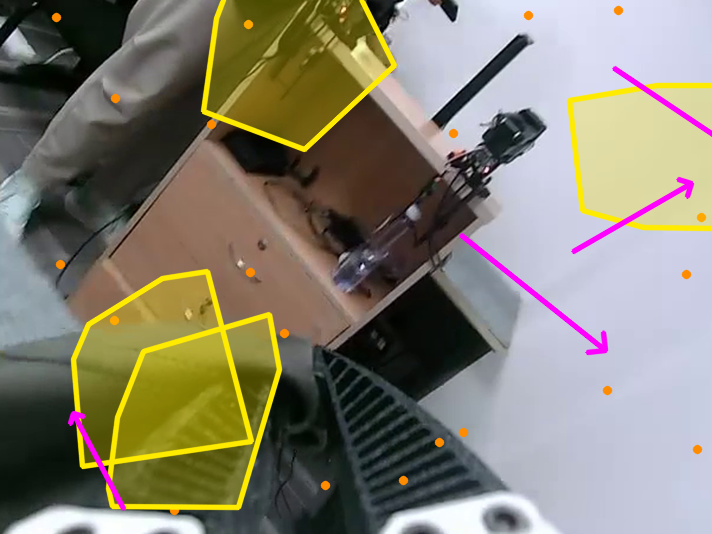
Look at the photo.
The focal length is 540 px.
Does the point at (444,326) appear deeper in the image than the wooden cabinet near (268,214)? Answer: Yep.
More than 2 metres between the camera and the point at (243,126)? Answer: Nope.
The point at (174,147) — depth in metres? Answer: Around 1.228 metres.
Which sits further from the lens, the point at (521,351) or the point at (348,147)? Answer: The point at (521,351).
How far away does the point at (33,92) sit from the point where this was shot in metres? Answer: Around 1.603 metres.
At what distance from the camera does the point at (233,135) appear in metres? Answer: Around 1.048 metres.
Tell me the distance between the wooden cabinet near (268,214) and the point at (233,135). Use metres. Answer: Around 0.184 metres.
